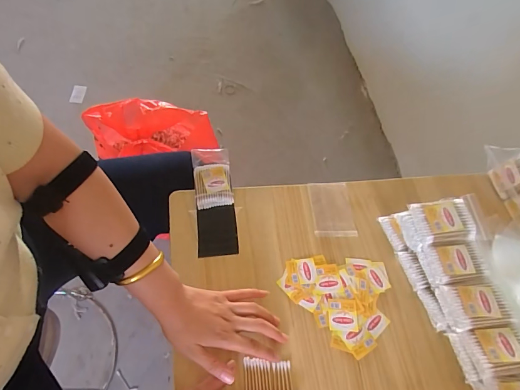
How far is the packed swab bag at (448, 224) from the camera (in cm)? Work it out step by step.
Edge pixels: (414, 223), (475, 218)
True size ~ 8.6 cm
Size in pixels = sqrt((475 - 414)**2 + (223 - 218)**2) = 61 px
Focal length ~ 350 px
Distance = focal length * true size / size in pixels = 350 * 8.6 / 61 = 49.3 cm
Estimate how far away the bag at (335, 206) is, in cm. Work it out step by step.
Edge pixels: (332, 183), (332, 237)
True size ~ 9.1 cm
Size in pixels = 237 - 183 = 54 px
Distance = focal length * true size / size in pixels = 350 * 9.1 / 54 = 59.0 cm
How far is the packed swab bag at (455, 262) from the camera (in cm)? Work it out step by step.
Edge pixels: (422, 268), (478, 258)
True size ~ 8.0 cm
Size in pixels = sqrt((478 - 422)**2 + (268 - 258)**2) = 57 px
Distance = focal length * true size / size in pixels = 350 * 8.0 / 57 = 49.1 cm
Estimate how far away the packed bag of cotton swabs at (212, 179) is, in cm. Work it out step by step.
Edge pixels: (207, 149), (214, 207)
True size ~ 10.0 cm
Size in pixels = sqrt((214 - 207)**2 + (207 - 149)**2) = 58 px
Distance = focal length * true size / size in pixels = 350 * 10.0 / 58 = 60.3 cm
